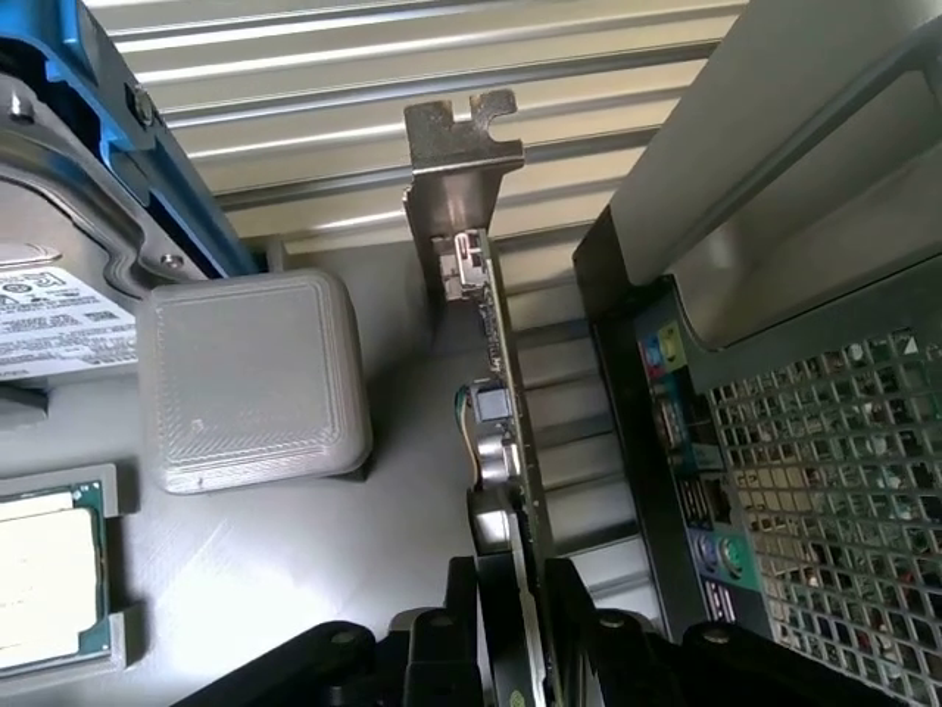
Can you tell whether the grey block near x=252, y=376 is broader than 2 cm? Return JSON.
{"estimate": true}

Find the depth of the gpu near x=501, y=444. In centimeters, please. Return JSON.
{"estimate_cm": 14.0}

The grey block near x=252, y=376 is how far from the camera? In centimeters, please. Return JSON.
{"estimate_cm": 7.8}

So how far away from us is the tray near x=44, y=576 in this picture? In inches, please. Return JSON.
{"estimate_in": 7.1}

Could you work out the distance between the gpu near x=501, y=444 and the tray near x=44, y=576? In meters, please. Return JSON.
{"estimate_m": 0.155}

